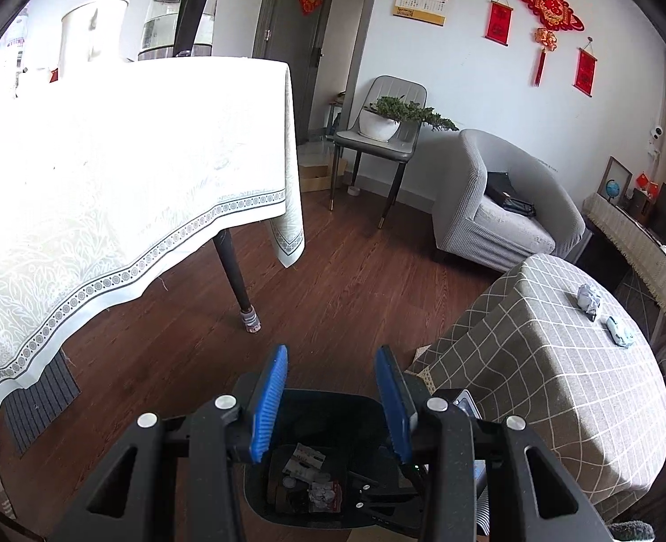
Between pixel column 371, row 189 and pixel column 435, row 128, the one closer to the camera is pixel column 435, row 128.
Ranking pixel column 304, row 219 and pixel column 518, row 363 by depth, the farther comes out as pixel column 304, row 219.
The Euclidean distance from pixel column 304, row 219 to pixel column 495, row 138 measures 1.2 metres.
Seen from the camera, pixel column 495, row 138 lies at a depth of 1.3 metres.
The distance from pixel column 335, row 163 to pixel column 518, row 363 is 1.4 metres.
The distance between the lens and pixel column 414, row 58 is 1.3 metres.
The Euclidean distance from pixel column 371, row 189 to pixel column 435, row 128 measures 0.6 metres.
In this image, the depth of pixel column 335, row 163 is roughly 1.4 metres.
